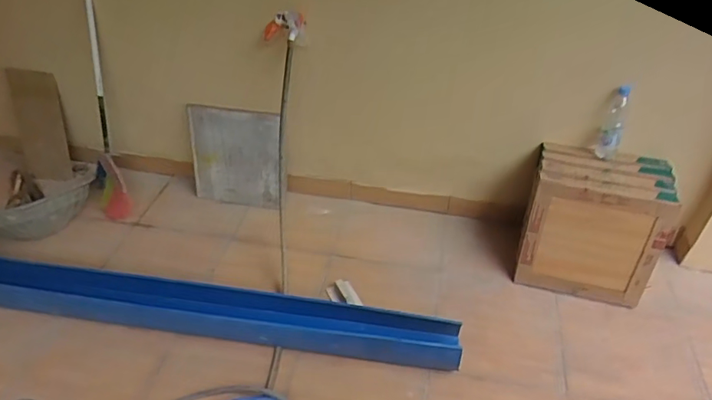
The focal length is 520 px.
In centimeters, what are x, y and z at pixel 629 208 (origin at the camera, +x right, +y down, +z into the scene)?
(76.0, 2.2, 143.3)

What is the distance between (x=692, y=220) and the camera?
1.641 m

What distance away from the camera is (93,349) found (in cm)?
151.7

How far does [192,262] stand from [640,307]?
56.79 inches

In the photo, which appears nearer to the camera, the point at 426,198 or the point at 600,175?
the point at 600,175

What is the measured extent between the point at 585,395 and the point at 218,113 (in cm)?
140.5

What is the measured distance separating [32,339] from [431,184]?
1.364 metres

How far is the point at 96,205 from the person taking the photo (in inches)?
74.54

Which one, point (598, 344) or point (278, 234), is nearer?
point (598, 344)

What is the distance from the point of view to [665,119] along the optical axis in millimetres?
1476

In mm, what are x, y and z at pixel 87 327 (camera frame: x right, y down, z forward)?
(-816, 388, 1566)

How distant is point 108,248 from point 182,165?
0.412 metres

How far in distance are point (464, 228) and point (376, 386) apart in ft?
2.256

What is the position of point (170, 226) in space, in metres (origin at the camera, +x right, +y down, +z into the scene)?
(-0.661, 0.094, 1.842)

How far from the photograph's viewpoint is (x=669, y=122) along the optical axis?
147.9cm

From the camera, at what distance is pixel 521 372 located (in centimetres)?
146.2

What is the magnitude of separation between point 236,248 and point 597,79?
1.257 meters

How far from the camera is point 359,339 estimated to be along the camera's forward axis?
143.0cm

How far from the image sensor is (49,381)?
4.781ft

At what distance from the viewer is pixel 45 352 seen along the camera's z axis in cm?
153.4
